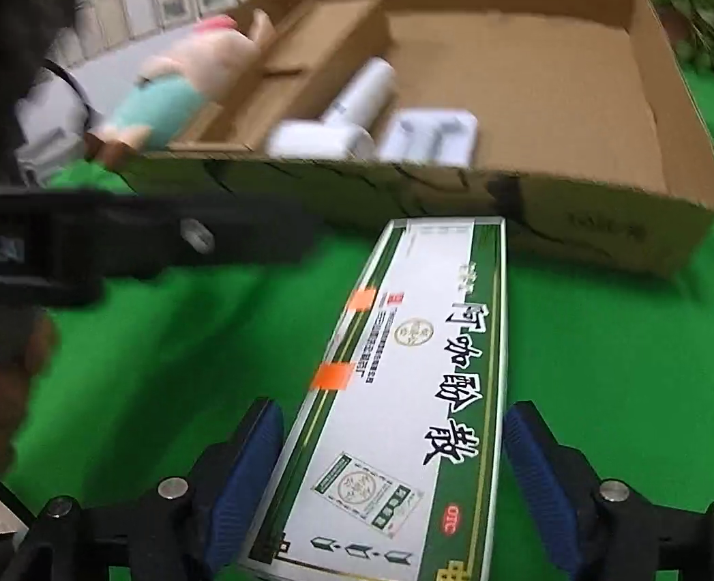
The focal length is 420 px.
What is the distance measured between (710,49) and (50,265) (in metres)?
1.063

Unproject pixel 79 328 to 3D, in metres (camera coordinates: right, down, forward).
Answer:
(-0.197, 0.025, 0.251)

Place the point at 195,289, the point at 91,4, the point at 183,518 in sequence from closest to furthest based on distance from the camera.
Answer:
the point at 183,518 → the point at 195,289 → the point at 91,4

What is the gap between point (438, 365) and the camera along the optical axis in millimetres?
134

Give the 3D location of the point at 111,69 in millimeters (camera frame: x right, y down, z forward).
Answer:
(-1352, -1181, 1775)

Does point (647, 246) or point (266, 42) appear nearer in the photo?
point (647, 246)

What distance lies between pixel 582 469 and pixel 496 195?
143 mm

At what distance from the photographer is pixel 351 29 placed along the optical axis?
31.8 cm

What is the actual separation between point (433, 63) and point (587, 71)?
14.2 centimetres

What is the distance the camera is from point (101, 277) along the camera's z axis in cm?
8.0

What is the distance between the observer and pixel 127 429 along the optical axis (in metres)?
0.184

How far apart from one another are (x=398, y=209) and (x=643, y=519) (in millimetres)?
193

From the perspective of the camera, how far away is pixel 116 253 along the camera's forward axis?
0.266ft

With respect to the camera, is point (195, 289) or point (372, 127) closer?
point (195, 289)

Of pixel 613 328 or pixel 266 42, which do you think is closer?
pixel 613 328

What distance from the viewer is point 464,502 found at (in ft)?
0.303

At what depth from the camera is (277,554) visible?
0.088m

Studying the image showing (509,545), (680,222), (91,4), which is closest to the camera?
(509,545)

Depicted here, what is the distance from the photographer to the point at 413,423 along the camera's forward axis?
117 millimetres

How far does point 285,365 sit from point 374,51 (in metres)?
0.310

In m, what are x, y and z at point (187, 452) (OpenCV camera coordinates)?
(-0.078, 0.072, 0.171)

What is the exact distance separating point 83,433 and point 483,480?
0.205m

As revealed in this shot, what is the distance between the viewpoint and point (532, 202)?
7.25 inches
